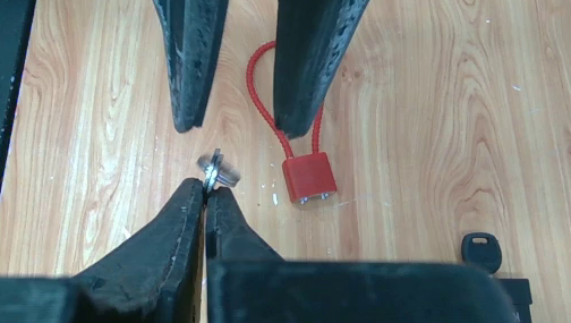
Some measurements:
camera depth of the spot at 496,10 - 0.44 metres
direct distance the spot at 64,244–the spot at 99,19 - 0.19 metres
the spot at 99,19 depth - 0.40 metres
